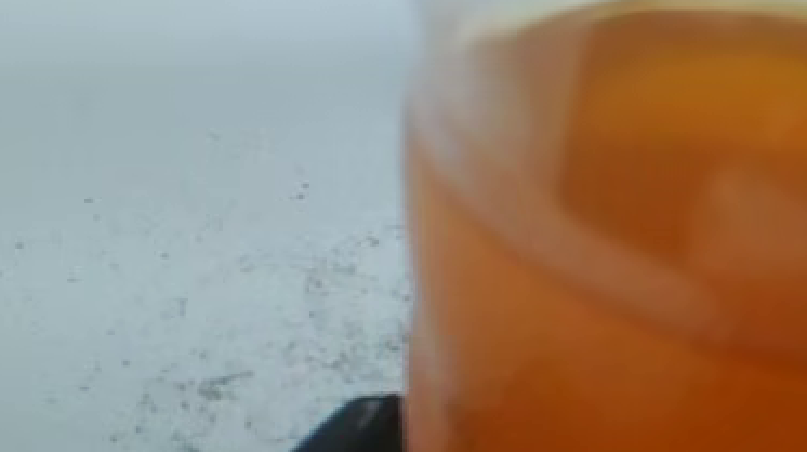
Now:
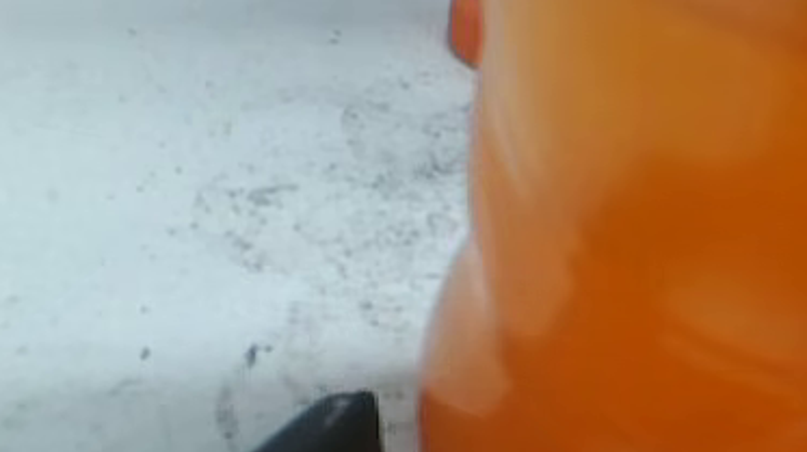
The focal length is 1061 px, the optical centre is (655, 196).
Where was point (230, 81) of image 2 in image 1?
[188, 250]
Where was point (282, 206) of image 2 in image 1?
[234, 399]
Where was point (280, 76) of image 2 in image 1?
[241, 241]
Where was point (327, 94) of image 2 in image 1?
[290, 258]
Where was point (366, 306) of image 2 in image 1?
out of view
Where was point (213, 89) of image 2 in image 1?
[169, 262]
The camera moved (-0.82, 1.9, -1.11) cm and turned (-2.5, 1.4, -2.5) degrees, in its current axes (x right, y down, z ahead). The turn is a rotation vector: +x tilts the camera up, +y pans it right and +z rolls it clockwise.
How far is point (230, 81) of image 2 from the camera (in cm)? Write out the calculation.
In image 1: (188, 250)
Lens distortion: small
With the camera's turn undone = (188, 250) rotated by (2.5, -1.4, 2.5) degrees = (156, 183)
Shift in y = 183 - 81 = 102 px
Pixels from centre = 183 - 196 = -13 px
Depth = (focal length * move down - pixels from centre * move ahead) / shift = (1061 * 1.9 - (-13) * (-1.11)) / 102 = (2015.9 - 14.43) / 102 = 2001.47 / 102 = 19.6 cm
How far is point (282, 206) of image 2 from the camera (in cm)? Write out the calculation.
In image 1: (234, 399)
Lens distortion: small
With the camera's turn undone = (234, 399) rotated by (2.5, -1.4, 2.5) degrees = (199, 334)
Shift in y = 334 - 206 = 128 px
Pixels from centre = 334 - 196 = 138 px
Depth = (focal length * move down - pixels from centre * move ahead) / shift = (1061 * 1.9 - 138 * (-1.11)) / 128 = (2015.9 - (-153.18)) / 128 = 2169.08 / 128 = 16.9 cm
